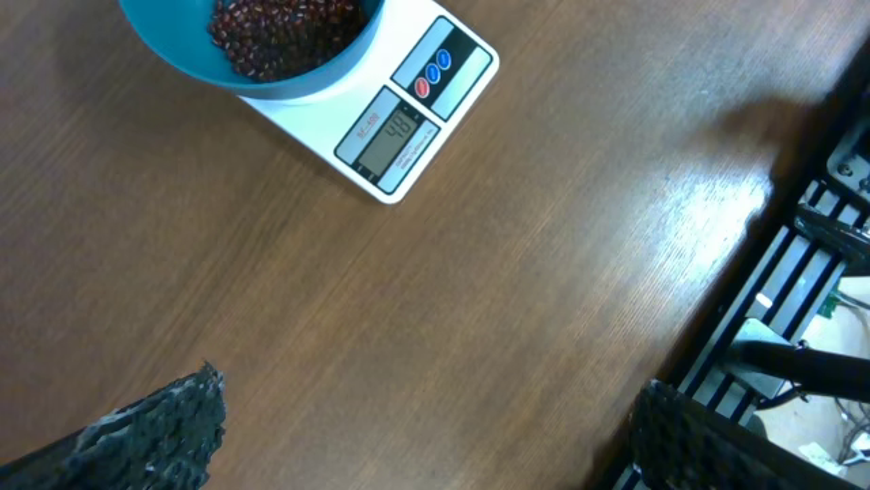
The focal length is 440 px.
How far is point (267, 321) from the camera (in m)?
0.35
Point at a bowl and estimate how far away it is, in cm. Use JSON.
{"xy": [167, 21], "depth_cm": 28.5}
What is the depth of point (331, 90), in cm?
33.6
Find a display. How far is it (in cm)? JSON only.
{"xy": [397, 131], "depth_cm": 34.4}
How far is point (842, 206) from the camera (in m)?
0.36
